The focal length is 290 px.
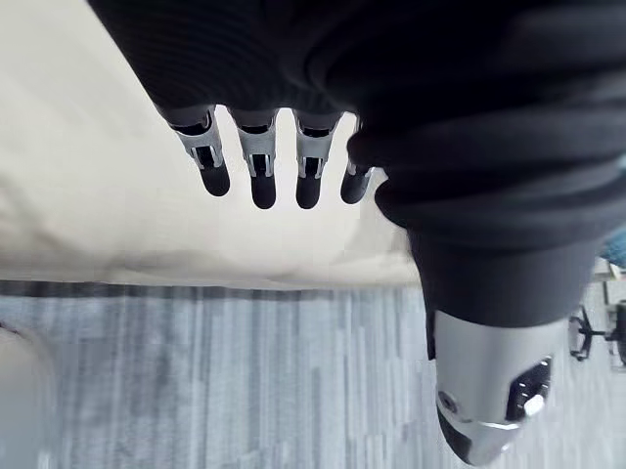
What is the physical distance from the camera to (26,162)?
0.19 m

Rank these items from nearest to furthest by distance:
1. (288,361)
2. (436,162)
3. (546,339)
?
(436,162) < (546,339) < (288,361)

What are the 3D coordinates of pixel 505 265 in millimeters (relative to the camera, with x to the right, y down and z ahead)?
(45, 5, 73)

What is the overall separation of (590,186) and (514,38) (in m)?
0.03

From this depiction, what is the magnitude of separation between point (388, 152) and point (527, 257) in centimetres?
4.1

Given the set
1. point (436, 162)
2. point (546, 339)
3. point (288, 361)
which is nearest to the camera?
point (436, 162)

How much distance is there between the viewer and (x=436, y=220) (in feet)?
0.22

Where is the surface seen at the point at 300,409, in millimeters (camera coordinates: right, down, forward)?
(-49, 399, 711)

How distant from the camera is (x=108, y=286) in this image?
50.0 centimetres

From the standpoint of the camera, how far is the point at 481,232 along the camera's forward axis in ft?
0.21

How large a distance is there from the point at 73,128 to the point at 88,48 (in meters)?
0.05

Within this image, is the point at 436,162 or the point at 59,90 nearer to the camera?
the point at 436,162

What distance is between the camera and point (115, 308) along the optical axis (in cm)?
50.2

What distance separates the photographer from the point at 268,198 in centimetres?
17.2

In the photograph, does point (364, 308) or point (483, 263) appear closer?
point (483, 263)

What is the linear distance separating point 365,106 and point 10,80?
240 mm

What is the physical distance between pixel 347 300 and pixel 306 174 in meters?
0.72

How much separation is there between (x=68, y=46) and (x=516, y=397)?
0.996ft

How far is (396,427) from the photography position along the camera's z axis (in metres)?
0.89

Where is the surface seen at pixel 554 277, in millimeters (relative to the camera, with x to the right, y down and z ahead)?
(57, 8, 73)

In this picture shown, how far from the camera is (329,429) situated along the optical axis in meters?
0.76

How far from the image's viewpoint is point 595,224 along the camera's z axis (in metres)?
0.06

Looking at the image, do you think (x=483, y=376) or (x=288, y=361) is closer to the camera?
(x=483, y=376)
